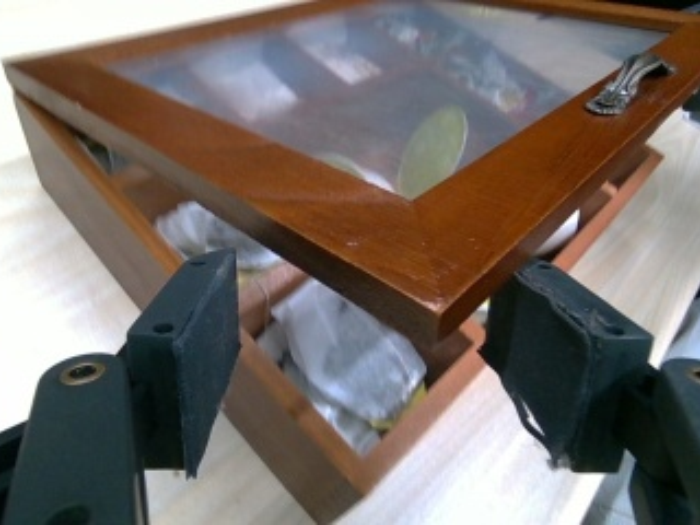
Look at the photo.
the small metal handle at pixel column 631, row 84 camera distance (cm)	16.0
distant one of the surface at column 224, row 287, the surface at column 416, row 377	surface at column 416, row 377
the surface at column 152, row 440/the surface at column 294, row 333 farther from lens	surface at column 294, row 333
estimated depth of the surface at column 228, row 434 (cm)	16.8
the surface at column 31, row 394 range from camera (cm)	15.9
